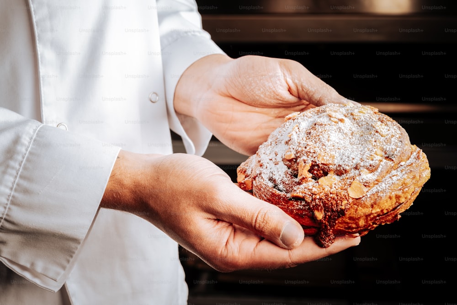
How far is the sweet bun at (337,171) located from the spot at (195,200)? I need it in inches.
approximately 4.0 inches

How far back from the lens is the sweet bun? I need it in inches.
approximately 16.5 inches

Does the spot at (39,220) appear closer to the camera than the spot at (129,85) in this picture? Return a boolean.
true

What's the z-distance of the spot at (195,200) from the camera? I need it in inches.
approximately 16.3 inches

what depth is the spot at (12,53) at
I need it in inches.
approximately 18.8 inches

